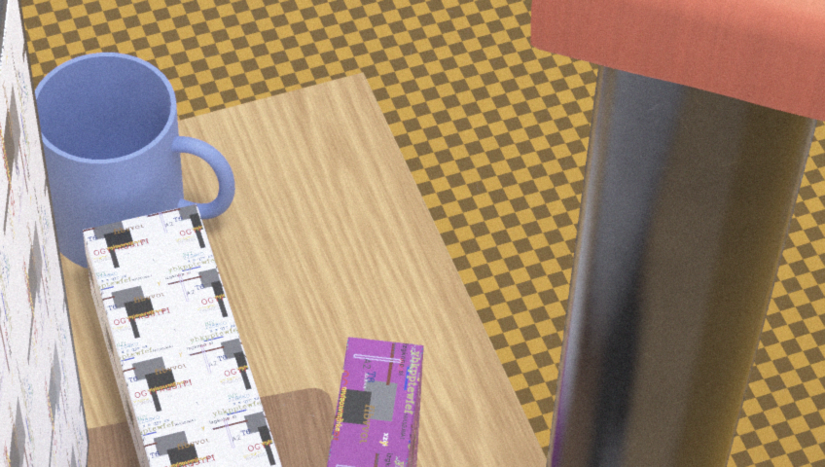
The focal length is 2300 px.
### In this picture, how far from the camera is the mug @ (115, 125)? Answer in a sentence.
The image puts the mug @ (115, 125) at a depth of 144 centimetres.

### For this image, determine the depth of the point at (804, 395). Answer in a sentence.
The point at (804, 395) lies at roughly 249 centimetres from the camera.

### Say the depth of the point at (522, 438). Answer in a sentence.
The camera is separated from the point at (522, 438) by 136 centimetres.

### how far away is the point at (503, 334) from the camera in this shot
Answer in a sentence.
From where the picture was taken, the point at (503, 334) is about 252 centimetres away.

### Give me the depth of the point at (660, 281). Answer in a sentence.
The camera sees the point at (660, 281) at a depth of 79 centimetres.

